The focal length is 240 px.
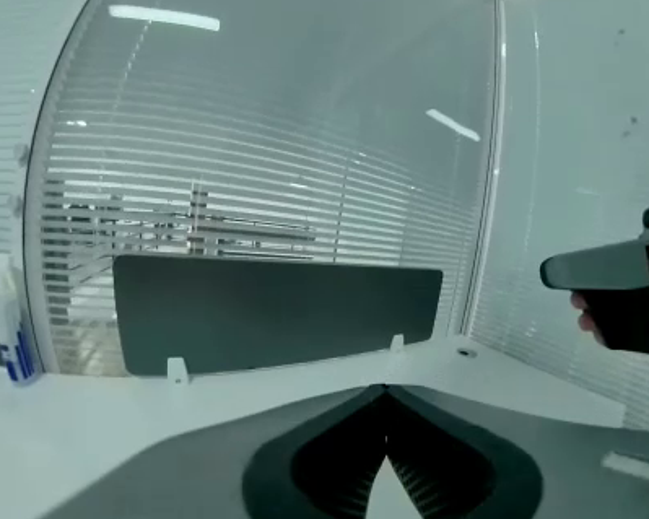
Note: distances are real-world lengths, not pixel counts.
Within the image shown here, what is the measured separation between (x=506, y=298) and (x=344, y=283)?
616mm

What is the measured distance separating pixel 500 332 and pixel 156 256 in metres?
1.016

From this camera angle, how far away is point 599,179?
41.5cm

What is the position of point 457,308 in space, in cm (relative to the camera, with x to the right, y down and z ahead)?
(49.8, 18.7, 82.2)

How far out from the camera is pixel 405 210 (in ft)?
2.133

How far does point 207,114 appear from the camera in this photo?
17.04 inches

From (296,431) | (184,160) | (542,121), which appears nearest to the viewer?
(296,431)

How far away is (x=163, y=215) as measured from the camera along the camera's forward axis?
434mm

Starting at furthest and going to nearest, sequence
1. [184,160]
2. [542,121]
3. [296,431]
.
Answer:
[542,121]
[184,160]
[296,431]

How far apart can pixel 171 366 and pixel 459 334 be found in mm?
925

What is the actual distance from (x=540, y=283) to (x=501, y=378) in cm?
34.4

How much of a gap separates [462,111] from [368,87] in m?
0.387

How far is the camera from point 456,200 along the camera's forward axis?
725 millimetres

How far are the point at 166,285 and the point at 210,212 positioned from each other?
0.156 m

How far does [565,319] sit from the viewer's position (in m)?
0.507

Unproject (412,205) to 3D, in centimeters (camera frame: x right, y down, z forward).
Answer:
(24.4, -15.6, 65.5)

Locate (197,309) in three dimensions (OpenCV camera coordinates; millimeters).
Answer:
(-244, 93, 459)

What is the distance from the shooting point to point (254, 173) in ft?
1.600

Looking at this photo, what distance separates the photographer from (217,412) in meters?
0.393

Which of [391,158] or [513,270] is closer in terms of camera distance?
[391,158]

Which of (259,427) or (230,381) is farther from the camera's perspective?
(230,381)

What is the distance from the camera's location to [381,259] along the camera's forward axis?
64.4 cm

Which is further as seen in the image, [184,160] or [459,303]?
[459,303]
